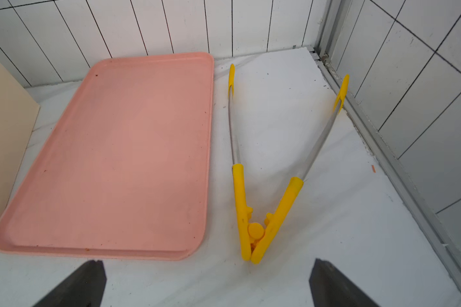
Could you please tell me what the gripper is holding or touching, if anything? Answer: Nothing, it appears empty.
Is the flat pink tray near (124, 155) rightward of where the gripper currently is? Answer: nope
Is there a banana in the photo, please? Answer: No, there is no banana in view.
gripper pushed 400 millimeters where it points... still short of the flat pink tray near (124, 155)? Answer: nope
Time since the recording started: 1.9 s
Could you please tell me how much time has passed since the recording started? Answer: 1.9 seconds
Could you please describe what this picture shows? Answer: A pink tray and a pair of open tongs with yellow ends lie on a white surface next to white panelled and tiled walls, with dark gripper fingertips at the bottom edge.
